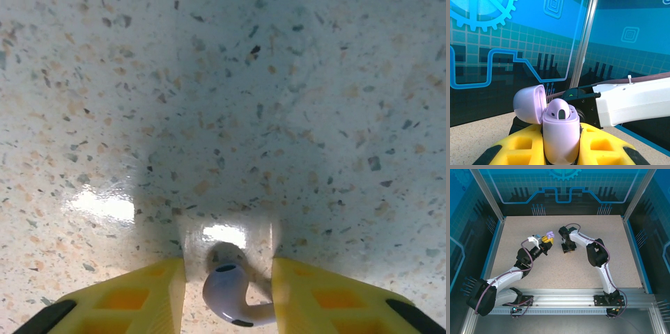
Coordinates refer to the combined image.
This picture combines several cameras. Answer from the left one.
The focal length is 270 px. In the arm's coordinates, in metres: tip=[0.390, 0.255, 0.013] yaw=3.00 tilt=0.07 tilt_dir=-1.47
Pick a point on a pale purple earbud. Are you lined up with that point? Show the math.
Pale purple earbud: at (226, 296)
Where the gripper would land: (227, 270)
Gap right in the image: about 0.000 m
Gap up in the image: about 0.000 m
Image right, in the arm's axes = (cos(yaw), sin(yaw)) = (cos(3.00), sin(3.00)) = (-0.990, 0.141)
Image up, in the arm's axes = (-sin(yaw), cos(yaw)) = (-0.141, -0.990)
Move = gap right * image right + gap up * image up = 0.000 * (-0.990, 0.141) + 0.000 * (-0.141, -0.990) = (0.000, 0.000) m
Target = tip + move = (0.390, 0.255) + (0.000, 0.000) = (0.390, 0.255) m
Distance to move = sqrt(0.000^2 + 0.000^2) = 0.000 m
Lined up (within 0.02 m)? 0.000 < 0.02, so yes
